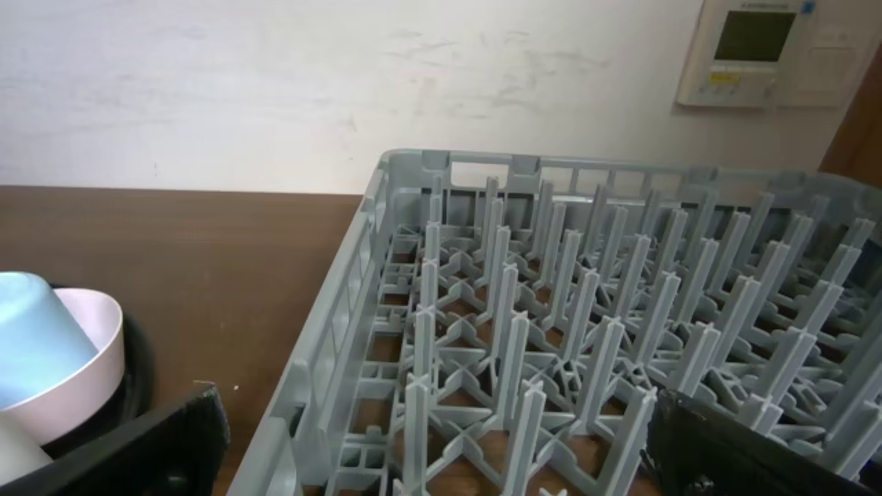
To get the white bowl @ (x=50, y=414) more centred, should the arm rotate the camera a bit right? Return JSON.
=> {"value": "no"}
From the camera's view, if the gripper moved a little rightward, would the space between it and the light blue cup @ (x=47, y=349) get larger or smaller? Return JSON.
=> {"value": "larger"}
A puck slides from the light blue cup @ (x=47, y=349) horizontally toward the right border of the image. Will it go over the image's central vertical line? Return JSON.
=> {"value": "yes"}
